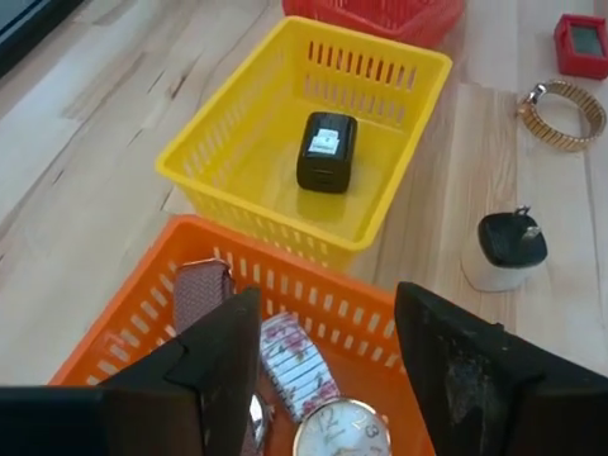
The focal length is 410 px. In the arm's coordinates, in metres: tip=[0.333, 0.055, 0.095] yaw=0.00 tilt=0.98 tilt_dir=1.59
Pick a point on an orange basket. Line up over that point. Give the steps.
Orange basket: at (341, 308)
Going straight down, the gripper lands at: (326, 381)
Error right in the image ≈ 0.007 m
Error up in the image ≈ 0.027 m
Image right, in the arm's axes = (cos(yaw), sin(yaw)) = (cos(0.00), sin(0.00)) = (1.000, 0.000)
Image up, in the arm's axes = (-sin(yaw), cos(yaw)) = (0.000, 1.000)
Move = error right × image right + error up × image up = 0.007 × (1.000, 0.000) + 0.027 × (0.000, 1.000) = (0.007, 0.027) m
New position = tip + move = (0.333, 0.055) + (0.007, 0.027) = (0.340, 0.082) m
Length of the move = √(0.007² + 0.027²) = 0.028 m
Lined up before moving (within 0.02 m)? 0.028 ≥ 0.02, so no
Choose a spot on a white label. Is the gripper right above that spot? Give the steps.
White label: at (324, 143)
Going straight down, the gripper lands at: (326, 381)
Error right in the image ≈ 0.005 m
Error up in the image ≈ 0.133 m
Image right, in the arm's axes = (cos(yaw), sin(yaw)) = (cos(0.00), sin(0.00)) = (1.000, 0.000)
Image up, in the arm's axes = (-sin(yaw), cos(yaw)) = (0.000, 1.000)
Move = error right × image right + error up × image up = 0.005 × (1.000, 0.000) + 0.133 × (0.000, 1.000) = (0.005, 0.133) m
New position = tip + move = (0.333, 0.055) + (0.005, 0.133) = (0.338, 0.188) m
Length of the move = √(0.005² + 0.133²) = 0.133 m
Lined up (within 0.02 m)? 0.133 ≥ 0.02, so no
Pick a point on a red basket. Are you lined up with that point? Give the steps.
Red basket: at (414, 23)
Going straight down, the gripper lands at: (326, 381)
Error right in the image ≈ 0.069 m
Error up in the image ≈ 0.224 m
Image right, in the arm's axes = (cos(yaw), sin(yaw)) = (cos(0.00), sin(0.00)) = (1.000, 0.000)
Image up, in the arm's axes = (-sin(yaw), cos(yaw)) = (0.000, 1.000)
Move = error right × image right + error up × image up = 0.069 × (1.000, 0.000) + 0.224 × (0.000, 1.000) = (0.069, 0.224) m
New position = tip + move = (0.333, 0.055) + (0.069, 0.224) = (0.402, 0.279) m
Length of the move = √(0.069² + 0.224²) = 0.234 m
Lined up (within 0.02 m)? 0.234 ≥ 0.02, so no
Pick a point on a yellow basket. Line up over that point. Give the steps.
Yellow basket: at (322, 67)
Going straight down, the gripper lands at: (326, 381)
Error right in the image ≈ 0.007 m
Error up in the image ≈ 0.208 m
Image right, in the arm's axes = (cos(yaw), sin(yaw)) = (cos(0.00), sin(0.00)) = (1.000, 0.000)
Image up, in the arm's axes = (-sin(yaw), cos(yaw)) = (0.000, 1.000)
Move = error right × image right + error up × image up = 0.007 × (1.000, 0.000) + 0.208 × (0.000, 1.000) = (0.007, 0.208) m
New position = tip + move = (0.333, 0.055) + (0.007, 0.208) = (0.340, 0.263) m
Length of the move = √(0.007² + 0.208²) = 0.208 m
Lined up before moving (within 0.02 m)? 0.208 ≥ 0.02, so no
